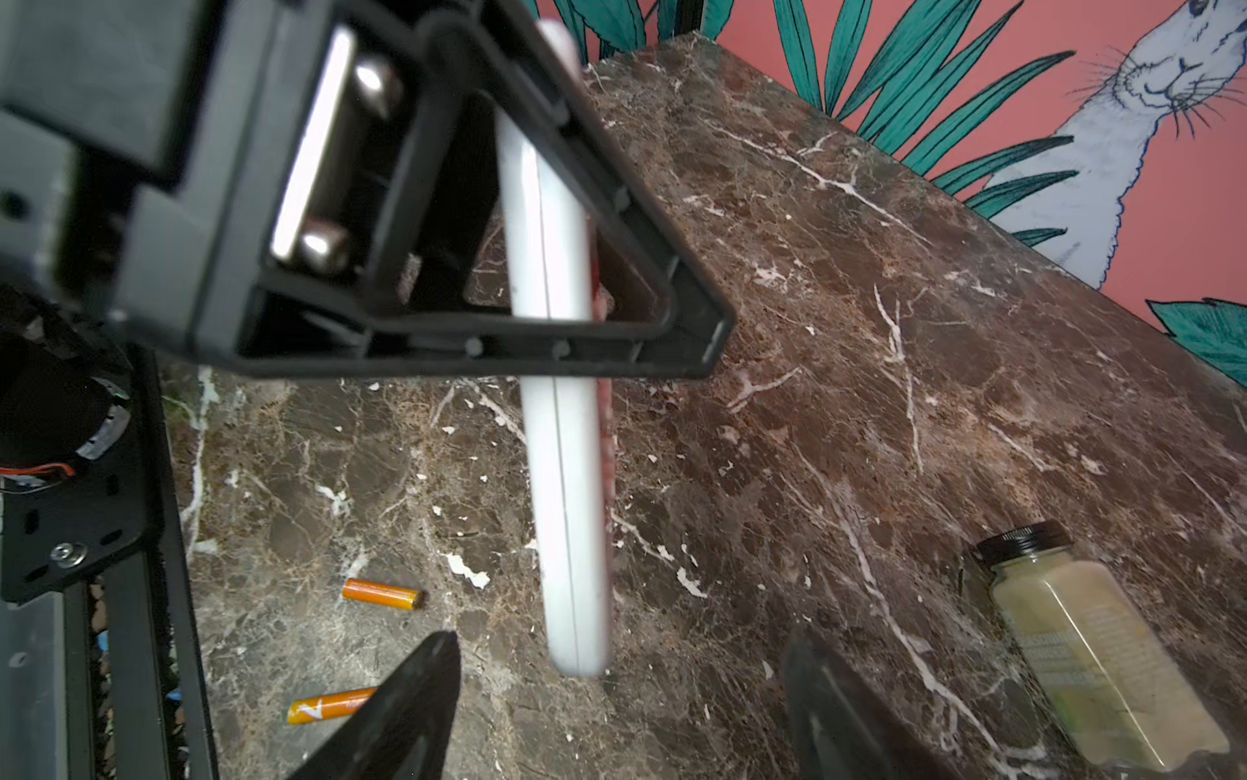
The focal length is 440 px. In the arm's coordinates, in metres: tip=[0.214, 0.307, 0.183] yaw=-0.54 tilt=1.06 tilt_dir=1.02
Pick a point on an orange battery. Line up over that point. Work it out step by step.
Orange battery: at (365, 591)
Where the gripper would land: (612, 661)
Error right in the picture ≈ -0.136 m
Error up in the picture ≈ 0.047 m
Picture right, in the arm's axes = (cos(yaw), sin(yaw)) = (cos(-0.54), sin(-0.54)) = (0.858, -0.514)
Picture up, in the arm's axes = (-sin(yaw), cos(yaw)) = (0.514, 0.858)
Move = error right * picture right + error up * picture up = -0.136 * (0.858, -0.514) + 0.047 * (0.514, 0.858) = (-0.093, 0.110) m
Goal = tip + move = (0.214, 0.307) + (-0.093, 0.110) = (0.121, 0.417) m
Length of the move = sqrt((-0.093)^2 + 0.110^2) = 0.144 m
Lined up before moving (within 0.02 m)? 0.144 >= 0.02, so no
